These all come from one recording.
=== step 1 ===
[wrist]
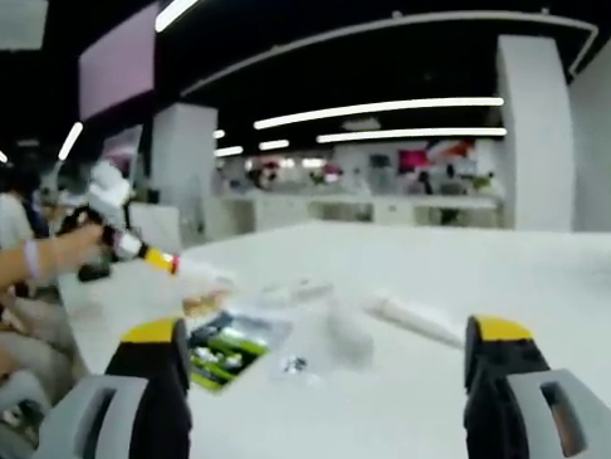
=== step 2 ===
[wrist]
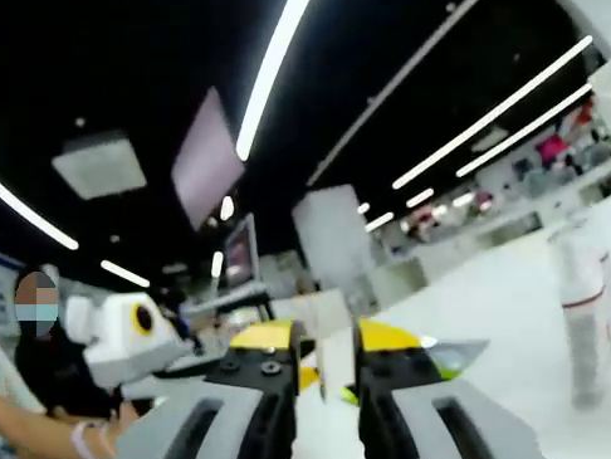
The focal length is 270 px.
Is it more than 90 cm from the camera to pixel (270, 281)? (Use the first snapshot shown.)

nope

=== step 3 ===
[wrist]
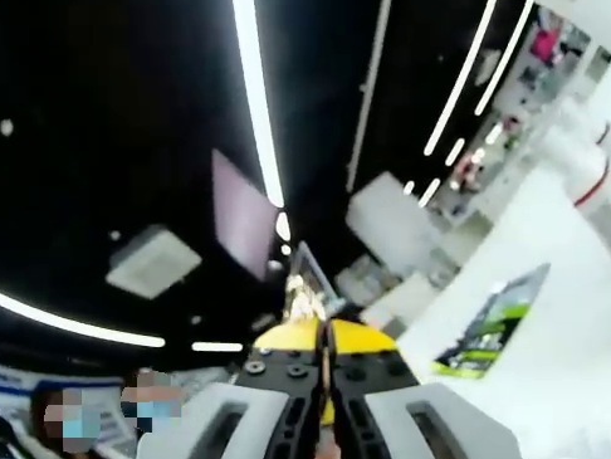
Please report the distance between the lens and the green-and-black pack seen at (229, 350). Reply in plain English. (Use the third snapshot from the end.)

As far as I can tell, the green-and-black pack seen at (229, 350) is 29.3 cm from the camera.

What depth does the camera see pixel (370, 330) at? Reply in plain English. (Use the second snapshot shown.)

The camera sees pixel (370, 330) at a depth of 9.9 cm.

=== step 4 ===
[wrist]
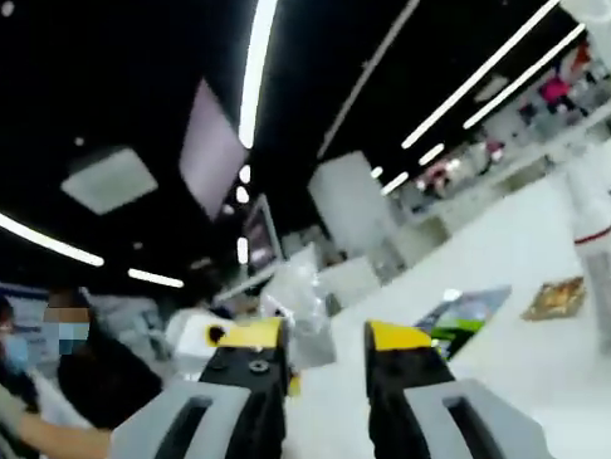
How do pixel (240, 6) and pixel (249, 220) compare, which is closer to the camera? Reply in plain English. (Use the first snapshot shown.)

For pixel (240, 6) versus pixel (249, 220), closer to the camera is pixel (240, 6).

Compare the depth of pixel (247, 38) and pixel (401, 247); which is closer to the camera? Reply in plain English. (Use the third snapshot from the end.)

Weighing pixel (247, 38) against pixel (401, 247) for camera distance, the nearer is pixel (247, 38).

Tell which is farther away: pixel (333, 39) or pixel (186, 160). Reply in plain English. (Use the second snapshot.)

Between pixel (333, 39) and pixel (186, 160), the greater distance from the camera belongs to pixel (333, 39).

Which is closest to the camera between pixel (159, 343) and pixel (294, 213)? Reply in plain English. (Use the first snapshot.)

Of pixel (159, 343) and pixel (294, 213), the camera is closer to pixel (159, 343).

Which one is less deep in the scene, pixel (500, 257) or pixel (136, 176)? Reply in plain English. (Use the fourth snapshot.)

The nearer to the camera, of pixel (500, 257) and pixel (136, 176), is pixel (500, 257).

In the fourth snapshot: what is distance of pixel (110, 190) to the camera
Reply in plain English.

Pixel (110, 190) is at a depth of 237.9 cm.

